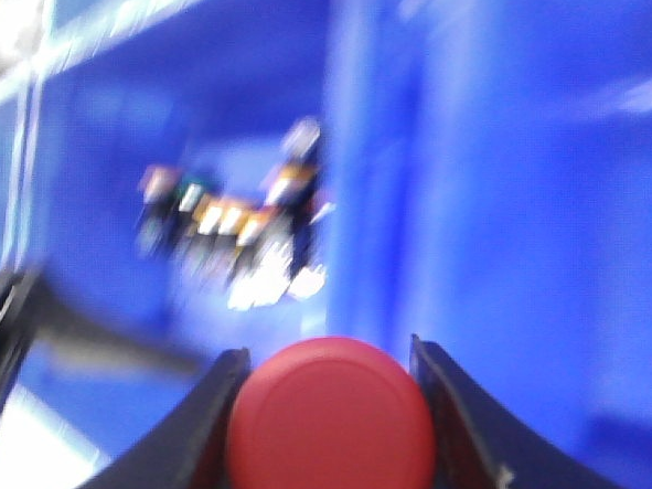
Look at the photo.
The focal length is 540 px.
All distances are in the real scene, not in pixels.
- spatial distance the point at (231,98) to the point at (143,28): 0.126 metres.
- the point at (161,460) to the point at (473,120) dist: 0.154 metres.
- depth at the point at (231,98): 0.448 metres.
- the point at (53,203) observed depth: 0.501 metres.
